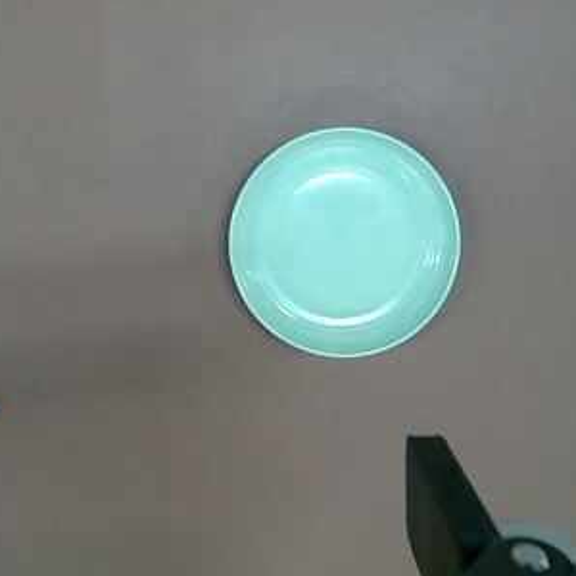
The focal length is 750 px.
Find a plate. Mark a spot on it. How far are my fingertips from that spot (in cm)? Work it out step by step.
Where the fingertips would meet: at (187, 452), depth ~ 16.4 cm
Plate: at (344, 240), depth ~ 65.5 cm
Forward = object depth - fingertip depth = 65.5 - 16.4 = 49.1 cm
Right of the fingertips ~ 10.6 cm
Down from the fingertips ~ -0.8 cm
Distance = sqrt(forward**2 + right**2 + down**2) = sqrt(49.1**2 + 10.6**2 + (-0.8)**2) = 50.2 cm
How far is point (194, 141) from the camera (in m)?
0.658
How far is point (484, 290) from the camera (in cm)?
65.9
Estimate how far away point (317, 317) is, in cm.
65.6
